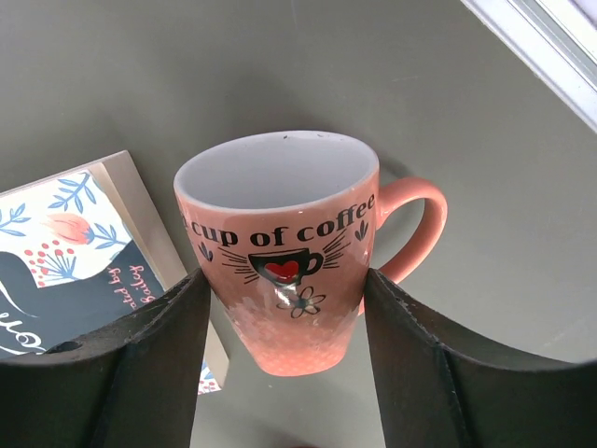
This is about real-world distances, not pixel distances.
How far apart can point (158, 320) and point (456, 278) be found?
14.7cm

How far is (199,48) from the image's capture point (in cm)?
14.8

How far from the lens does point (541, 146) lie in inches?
6.17

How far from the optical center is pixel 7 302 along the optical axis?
0.169 m

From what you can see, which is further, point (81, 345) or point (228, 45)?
point (228, 45)

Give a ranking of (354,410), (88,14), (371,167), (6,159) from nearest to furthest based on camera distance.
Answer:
1. (354,410)
2. (371,167)
3. (88,14)
4. (6,159)

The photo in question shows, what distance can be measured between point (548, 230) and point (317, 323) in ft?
0.407

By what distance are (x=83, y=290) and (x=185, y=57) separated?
112 millimetres

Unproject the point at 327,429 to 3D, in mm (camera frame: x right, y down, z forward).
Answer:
(18, 126, 226)

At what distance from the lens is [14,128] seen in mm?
163

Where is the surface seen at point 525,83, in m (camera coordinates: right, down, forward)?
(0.093, -0.059, 0.148)

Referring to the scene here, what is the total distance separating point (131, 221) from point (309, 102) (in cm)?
9.0

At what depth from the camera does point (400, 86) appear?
150mm

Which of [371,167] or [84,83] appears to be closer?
[371,167]

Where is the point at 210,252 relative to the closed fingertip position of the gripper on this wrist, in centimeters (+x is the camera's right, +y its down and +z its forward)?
(-2.4, -1.2, -3.4)

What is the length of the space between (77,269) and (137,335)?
0.340ft

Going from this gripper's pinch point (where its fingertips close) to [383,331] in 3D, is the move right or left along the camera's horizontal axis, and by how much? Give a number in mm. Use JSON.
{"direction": "right", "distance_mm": 24}

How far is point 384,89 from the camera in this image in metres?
0.151

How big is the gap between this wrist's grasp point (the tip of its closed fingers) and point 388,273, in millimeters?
46

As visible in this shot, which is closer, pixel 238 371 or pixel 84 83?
pixel 238 371

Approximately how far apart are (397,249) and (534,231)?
0.065m

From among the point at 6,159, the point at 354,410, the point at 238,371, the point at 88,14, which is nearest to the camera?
the point at 354,410

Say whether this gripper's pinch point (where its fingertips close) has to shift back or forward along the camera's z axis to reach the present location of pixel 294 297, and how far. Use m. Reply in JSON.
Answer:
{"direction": "back", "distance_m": 0.031}

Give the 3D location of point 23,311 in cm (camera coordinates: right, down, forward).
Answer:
(-13.0, 4.0, 17.1)

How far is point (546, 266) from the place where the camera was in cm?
17.8

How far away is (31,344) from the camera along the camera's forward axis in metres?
0.181

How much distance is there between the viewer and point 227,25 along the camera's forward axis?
144 millimetres
